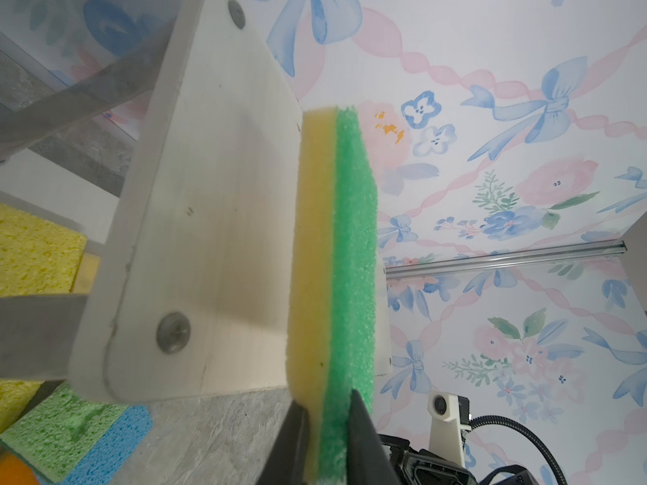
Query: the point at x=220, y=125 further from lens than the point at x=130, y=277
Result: yes
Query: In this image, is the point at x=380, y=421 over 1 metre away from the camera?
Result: no
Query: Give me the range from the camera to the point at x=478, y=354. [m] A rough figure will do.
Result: roughly 0.78 metres
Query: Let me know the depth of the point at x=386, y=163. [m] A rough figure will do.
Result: roughly 0.53 metres
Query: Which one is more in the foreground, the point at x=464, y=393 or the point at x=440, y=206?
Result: the point at x=440, y=206
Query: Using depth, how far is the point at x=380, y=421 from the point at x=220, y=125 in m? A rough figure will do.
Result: roughly 0.90 metres
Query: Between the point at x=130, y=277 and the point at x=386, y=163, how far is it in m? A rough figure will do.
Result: roughly 0.51 metres
